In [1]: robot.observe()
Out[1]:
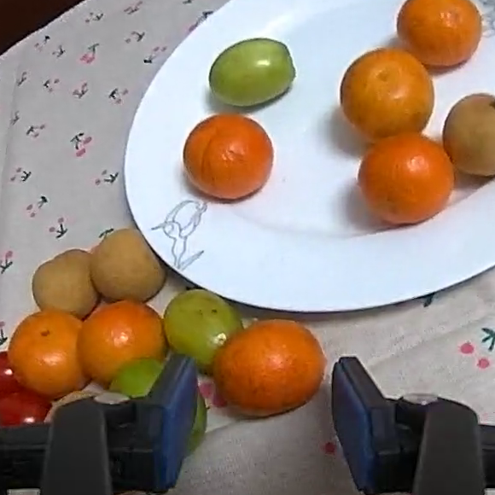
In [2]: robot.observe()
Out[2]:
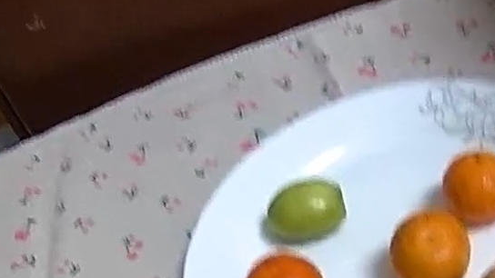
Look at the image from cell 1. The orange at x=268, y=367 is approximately 3 cm in width.
